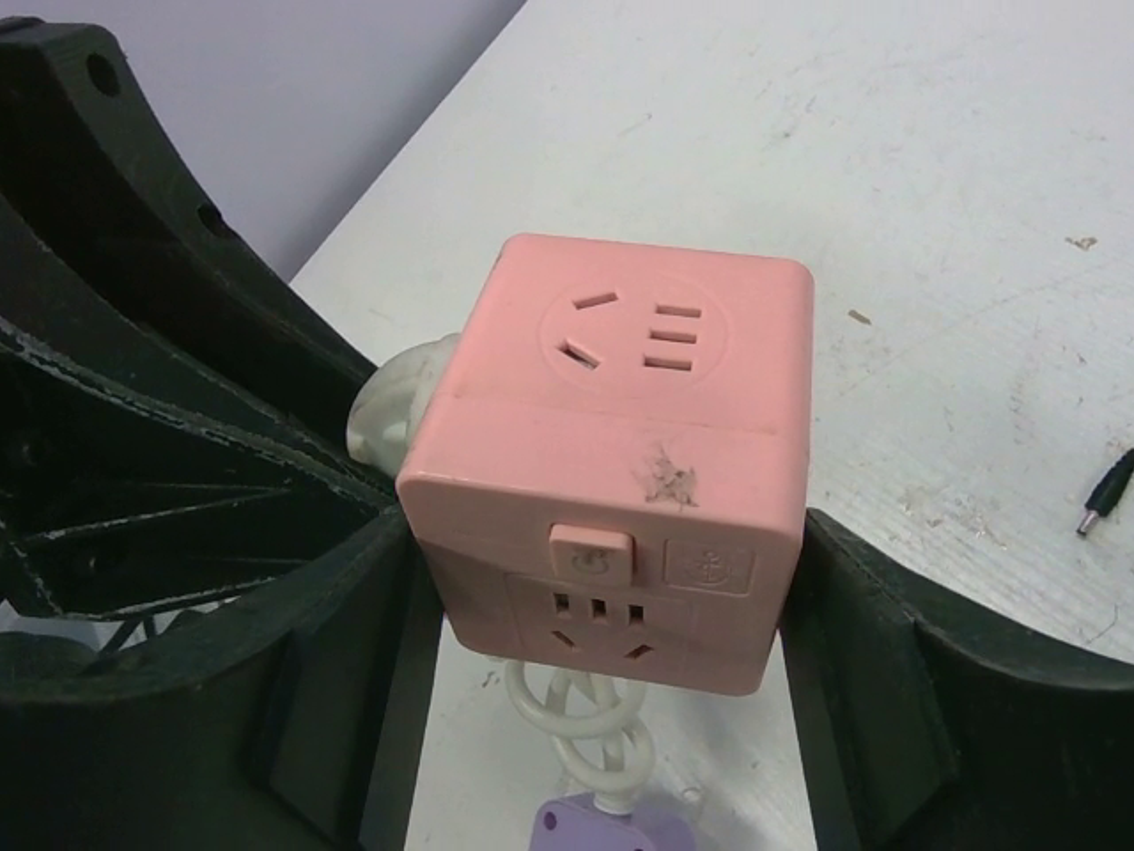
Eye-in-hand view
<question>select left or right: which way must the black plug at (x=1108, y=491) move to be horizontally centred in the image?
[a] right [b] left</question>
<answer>[b]</answer>
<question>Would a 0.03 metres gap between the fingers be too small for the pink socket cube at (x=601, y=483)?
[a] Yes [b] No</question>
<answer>[a]</answer>
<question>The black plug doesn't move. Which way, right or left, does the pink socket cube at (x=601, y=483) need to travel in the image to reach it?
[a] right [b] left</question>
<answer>[a]</answer>
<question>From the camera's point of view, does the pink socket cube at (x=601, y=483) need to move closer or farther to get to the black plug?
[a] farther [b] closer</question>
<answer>[a]</answer>
